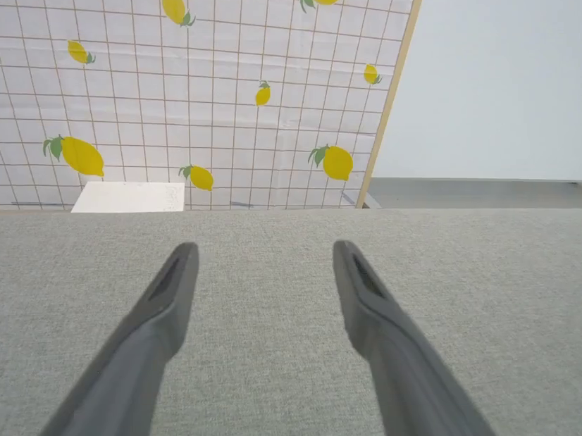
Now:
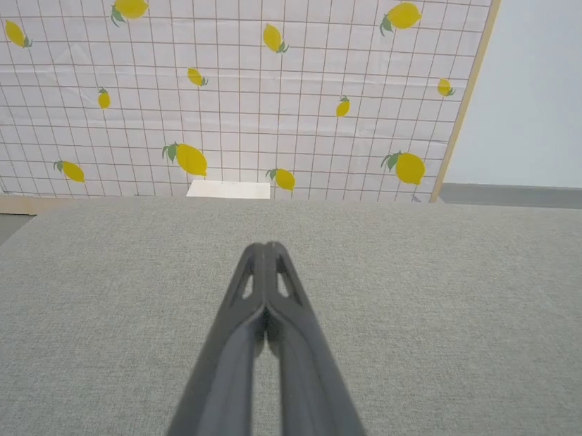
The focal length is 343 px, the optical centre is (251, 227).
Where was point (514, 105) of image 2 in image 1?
[435, 96]
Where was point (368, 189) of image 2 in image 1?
[295, 187]
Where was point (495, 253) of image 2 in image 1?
[464, 283]
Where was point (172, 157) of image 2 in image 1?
[58, 154]
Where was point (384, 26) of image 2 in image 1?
[305, 0]
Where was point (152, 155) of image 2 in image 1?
[30, 151]
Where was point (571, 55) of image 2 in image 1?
[488, 46]
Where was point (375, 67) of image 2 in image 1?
[297, 48]
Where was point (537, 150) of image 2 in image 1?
[457, 142]
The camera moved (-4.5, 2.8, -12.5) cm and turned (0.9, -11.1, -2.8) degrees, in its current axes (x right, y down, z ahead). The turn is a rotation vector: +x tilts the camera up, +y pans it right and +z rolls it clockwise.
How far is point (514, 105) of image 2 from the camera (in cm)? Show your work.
Match in image 1: (435, 96)
Lens distortion: too large to triangulate
Depth ≈ 98.1 cm
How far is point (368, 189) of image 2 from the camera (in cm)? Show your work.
Match in image 1: (295, 187)
Lens distortion: small
Without the rotation = (295, 187) rotated by (-0.9, 11.1, 2.8) degrees = (367, 195)
Shift in y = 195 - 189 = 6 px, too small to triangulate
Depth ≈ 95.2 cm
